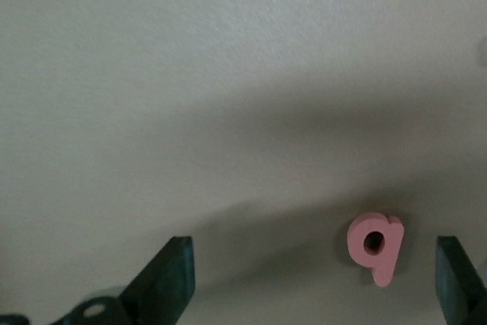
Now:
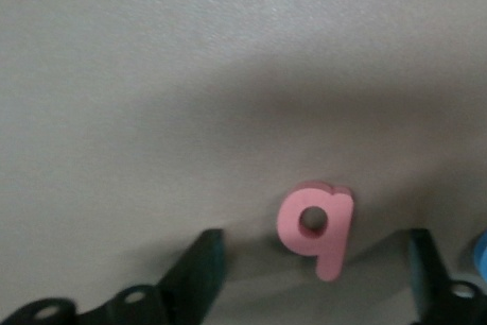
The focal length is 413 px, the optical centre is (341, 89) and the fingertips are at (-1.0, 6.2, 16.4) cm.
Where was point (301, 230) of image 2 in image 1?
[365, 248]
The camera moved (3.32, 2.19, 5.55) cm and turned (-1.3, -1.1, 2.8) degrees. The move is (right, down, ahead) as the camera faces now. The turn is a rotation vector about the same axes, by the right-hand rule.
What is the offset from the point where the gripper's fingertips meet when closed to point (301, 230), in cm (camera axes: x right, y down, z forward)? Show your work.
In image 1: (365, 248)
Lens distortion: small
Corrected for the turn = (365, 248) rotated by (1.3, 1.1, -2.8) degrees = (380, 236)
Parallax in x = 380 - 301 = 79 px
Pixels from centre = 380 - 341 = 39 px
Depth = (focal length · move right - pixels from centre · move ahead) / parallax = (413 · 3.32 - 39 · 5.55) / 79 = (1371.16 - 216.45) / 79 = 1154.71 / 79 = 14.6 cm
Right of the camera = (x - centre x) · depth / focal length = (301 - 341) · 14.6 / 413 = -1.4 cm
Down from the camera = (y - centre y) · depth / focal length = (230 - 89) · 14.6 / 413 = 5.0 cm
Offset = (right, down, depth) - fingertips = (-1.4, 5.0, 14.6) - (-1.0, 6.2, 16.4) = (-0.4, -1.2, -1.8) cm
Is that point where the fingertips would close? maybe
